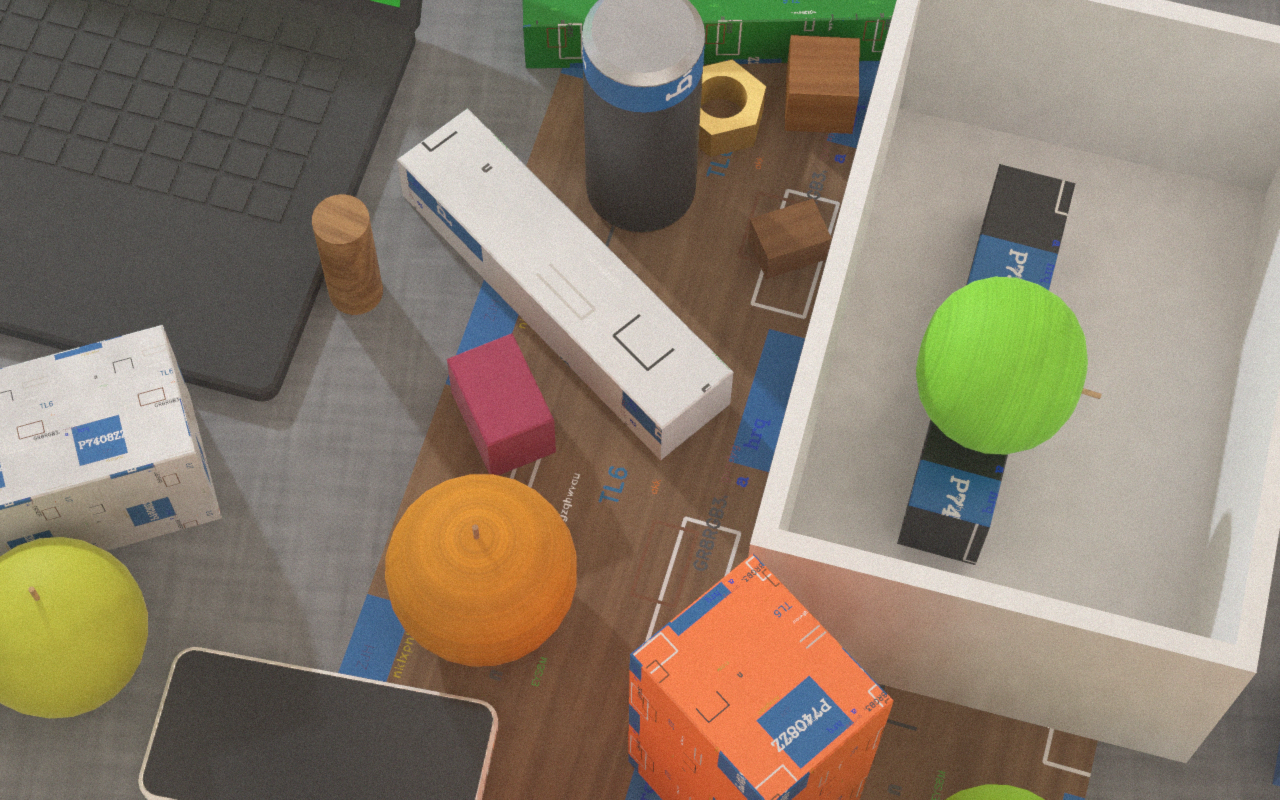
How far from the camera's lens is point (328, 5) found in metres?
1.14

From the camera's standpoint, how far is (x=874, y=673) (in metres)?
0.99

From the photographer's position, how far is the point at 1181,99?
1.06 m

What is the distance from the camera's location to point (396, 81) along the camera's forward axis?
1.12 metres

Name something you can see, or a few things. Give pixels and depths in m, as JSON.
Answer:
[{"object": "nut", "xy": [738, 92], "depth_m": 1.118}, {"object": "can", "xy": [642, 110], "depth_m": 0.995}]

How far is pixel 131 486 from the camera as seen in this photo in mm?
974

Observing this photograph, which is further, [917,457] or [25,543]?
[917,457]

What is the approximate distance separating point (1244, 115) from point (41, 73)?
57.5 cm

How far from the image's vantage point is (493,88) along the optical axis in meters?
1.13

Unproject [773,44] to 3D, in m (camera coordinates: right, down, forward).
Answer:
(0.066, -0.175, 1.123)

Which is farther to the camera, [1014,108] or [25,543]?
[1014,108]

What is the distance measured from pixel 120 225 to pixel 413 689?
0.27 m

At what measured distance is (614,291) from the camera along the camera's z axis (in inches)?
41.05

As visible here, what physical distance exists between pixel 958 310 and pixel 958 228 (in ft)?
0.50

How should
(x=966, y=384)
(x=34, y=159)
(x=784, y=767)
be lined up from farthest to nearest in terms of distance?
(x=34, y=159) → (x=966, y=384) → (x=784, y=767)

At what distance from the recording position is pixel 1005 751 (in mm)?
987

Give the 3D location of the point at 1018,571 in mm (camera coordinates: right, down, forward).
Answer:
(169, 76, 1019)

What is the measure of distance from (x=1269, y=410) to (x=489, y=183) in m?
0.37
